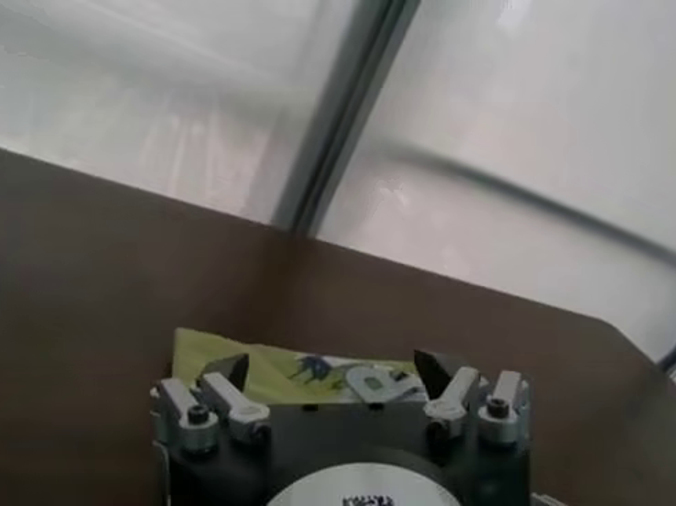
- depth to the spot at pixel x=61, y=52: 63.8 centimeters
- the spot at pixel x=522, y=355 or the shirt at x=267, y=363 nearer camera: The shirt at x=267, y=363
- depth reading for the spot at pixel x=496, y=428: 15.9 centimeters
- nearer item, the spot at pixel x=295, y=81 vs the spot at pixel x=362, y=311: The spot at pixel x=362, y=311
